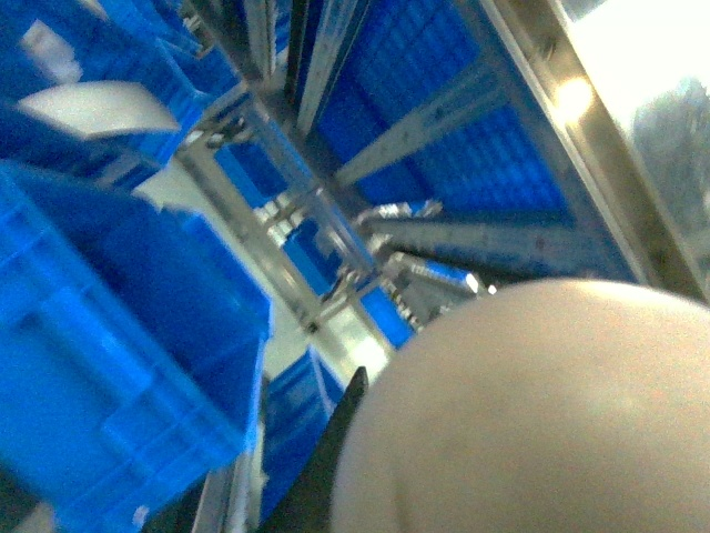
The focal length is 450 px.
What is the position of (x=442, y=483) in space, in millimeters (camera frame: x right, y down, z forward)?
(11, 30, 65)

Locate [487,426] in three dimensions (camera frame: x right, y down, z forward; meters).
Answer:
(0.019, 0.023, 0.066)

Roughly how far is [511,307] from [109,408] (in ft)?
1.284

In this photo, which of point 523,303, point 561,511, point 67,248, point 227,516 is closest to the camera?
point 561,511

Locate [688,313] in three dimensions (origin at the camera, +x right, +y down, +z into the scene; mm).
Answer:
(54, 6, 73)

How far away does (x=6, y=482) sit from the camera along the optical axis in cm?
37.2

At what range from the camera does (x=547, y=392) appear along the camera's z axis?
66 mm

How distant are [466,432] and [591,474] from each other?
0.017 meters

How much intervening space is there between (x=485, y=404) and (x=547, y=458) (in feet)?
0.038

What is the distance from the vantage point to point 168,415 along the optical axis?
0.377m

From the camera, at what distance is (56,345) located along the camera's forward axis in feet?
1.173

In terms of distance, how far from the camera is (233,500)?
2.101ft

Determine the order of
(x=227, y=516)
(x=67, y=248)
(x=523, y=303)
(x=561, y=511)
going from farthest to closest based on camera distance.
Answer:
1. (x=227, y=516)
2. (x=67, y=248)
3. (x=523, y=303)
4. (x=561, y=511)

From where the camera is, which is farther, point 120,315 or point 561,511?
point 120,315

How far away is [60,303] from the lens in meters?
0.353

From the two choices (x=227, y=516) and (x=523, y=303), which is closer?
(x=523, y=303)

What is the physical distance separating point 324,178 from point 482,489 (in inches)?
36.52

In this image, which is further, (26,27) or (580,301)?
(26,27)

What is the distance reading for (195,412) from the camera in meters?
0.379

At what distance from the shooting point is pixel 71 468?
0.376 meters

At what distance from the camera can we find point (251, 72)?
0.947m

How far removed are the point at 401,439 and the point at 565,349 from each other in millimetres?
30
